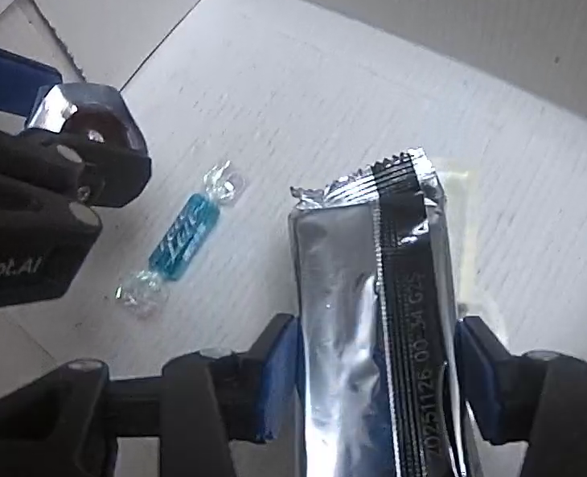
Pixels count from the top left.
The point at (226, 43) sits 27.3 centimetres from the camera.
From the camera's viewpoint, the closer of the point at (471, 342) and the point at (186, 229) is the point at (471, 342).
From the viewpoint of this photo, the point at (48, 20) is 21.6 centimetres away.
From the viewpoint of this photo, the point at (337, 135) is 24.2 centimetres away.
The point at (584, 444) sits 6.6 centimetres from the camera.
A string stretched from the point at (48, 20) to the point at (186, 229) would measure 10.2 centimetres.
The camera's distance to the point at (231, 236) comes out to 23.4 centimetres.
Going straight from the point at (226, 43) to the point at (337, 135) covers 7.8 centimetres.
